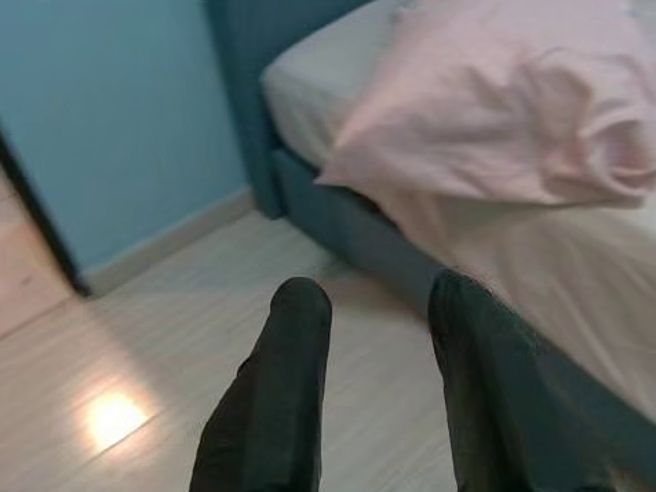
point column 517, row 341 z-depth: 7.9 centimeters.
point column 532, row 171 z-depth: 62.2 centimeters.
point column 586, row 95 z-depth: 56.1 centimeters.
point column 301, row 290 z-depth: 10.1 centimeters.
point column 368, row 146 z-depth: 64.7 centimeters.
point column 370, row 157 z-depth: 65.3 centimeters.
